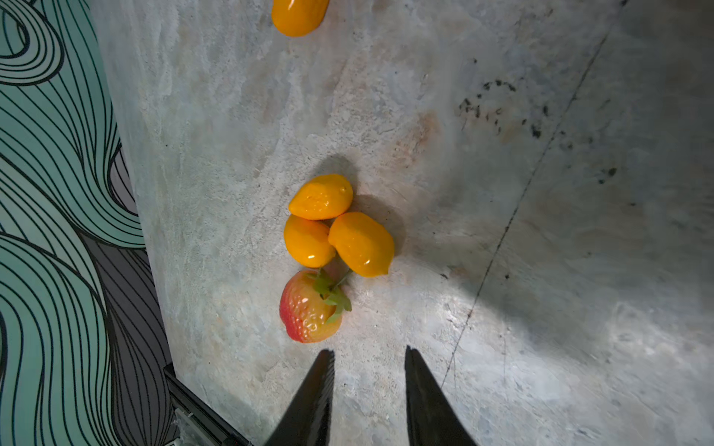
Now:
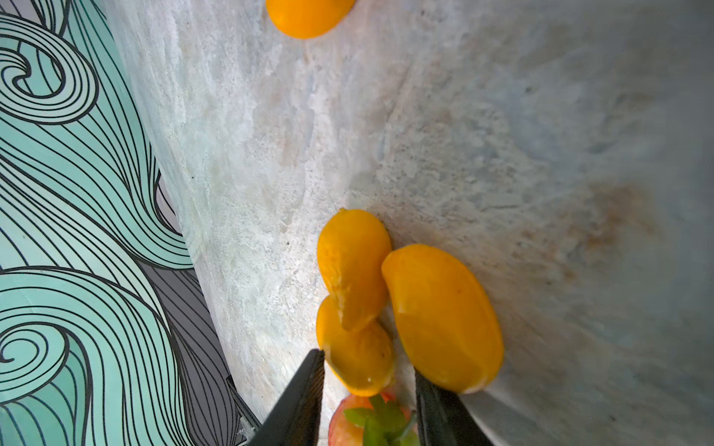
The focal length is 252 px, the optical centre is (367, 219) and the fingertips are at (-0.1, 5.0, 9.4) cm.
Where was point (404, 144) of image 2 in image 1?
[343, 101]
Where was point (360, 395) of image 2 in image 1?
[311, 266]
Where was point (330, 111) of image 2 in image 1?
[301, 83]
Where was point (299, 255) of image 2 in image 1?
[268, 193]
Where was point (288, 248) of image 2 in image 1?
[258, 190]
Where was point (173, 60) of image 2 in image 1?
[168, 42]
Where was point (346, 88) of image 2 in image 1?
[312, 69]
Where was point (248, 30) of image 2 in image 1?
[247, 28]
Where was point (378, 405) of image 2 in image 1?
[321, 272]
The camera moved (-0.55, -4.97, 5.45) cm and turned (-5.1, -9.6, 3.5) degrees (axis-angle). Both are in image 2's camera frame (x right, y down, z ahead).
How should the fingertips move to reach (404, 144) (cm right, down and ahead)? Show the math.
Same point in image 1: (343, 101)
Lens distortion: small, but non-square pixels can throw off triangulation
Estimated depth ~ 7.5 cm
Right of the camera = (x - centre x) * depth / focal length = (404 - 367) * 7.5 / 252 = 1.1 cm
Down from the camera = (y - centre y) * depth / focal length = (144 - 219) * 7.5 / 252 = -2.2 cm
Offset = (right, down, depth) - fingertips = (1.1, -2.2, 7.5) - (-0.1, 5.0, 9.4) = (1.2, -7.2, -1.9) cm
Would closing now pinch that exact spot? no
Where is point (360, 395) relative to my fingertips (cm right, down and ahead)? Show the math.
Same point in image 1: (311, 266)
Lens distortion: small
With the camera's turn undone = (311, 266) rotated by (5.1, 9.6, -3.5) degrees = (357, 244)
Disparity in y = 244 - 395 = -151 px
Pixels from centre = 244 - 219 = 25 px
Depth = (focal length * move down - pixels from centre * move ahead) / disparity = (252 * (-4.97) - 25 * 5.45) / (-151) = (-1252.44 - 136.25) / (-151) = -1388.69 / (-151) = 9.2 cm
Right of the camera ~ -0.2 cm
Down from the camera ~ 6.0 cm
Offset = (right, down, depth) - fingertips = (-0.2, 6.0, 9.2) - (-0.1, 5.0, 9.4) = (-0.1, 1.0, -0.2) cm
Would closing now pinch that exact spot? yes
